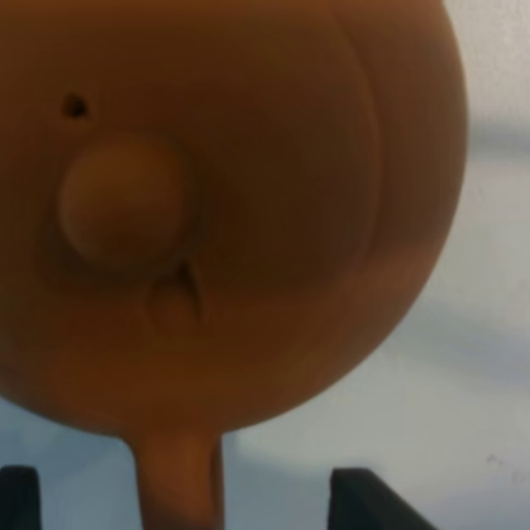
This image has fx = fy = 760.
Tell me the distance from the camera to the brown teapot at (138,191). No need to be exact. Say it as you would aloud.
Three inches.

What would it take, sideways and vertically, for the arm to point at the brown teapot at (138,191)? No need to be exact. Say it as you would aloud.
Left: zero inches, up: two inches.

